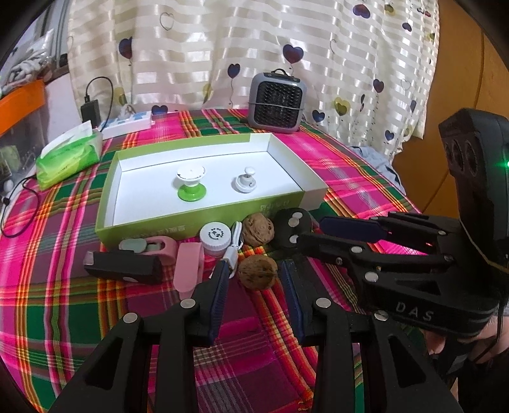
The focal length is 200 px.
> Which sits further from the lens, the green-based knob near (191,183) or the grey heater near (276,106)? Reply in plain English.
The grey heater is the farther one.
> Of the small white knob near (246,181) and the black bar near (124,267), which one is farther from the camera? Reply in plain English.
That's the small white knob.
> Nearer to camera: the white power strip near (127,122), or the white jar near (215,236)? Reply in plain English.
The white jar is closer.
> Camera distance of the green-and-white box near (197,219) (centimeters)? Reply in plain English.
About 16.2 centimetres.
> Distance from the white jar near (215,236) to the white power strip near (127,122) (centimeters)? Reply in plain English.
Close to 36.5 centimetres.
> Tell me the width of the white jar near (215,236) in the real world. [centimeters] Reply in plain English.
My estimate is 2.6 centimetres.
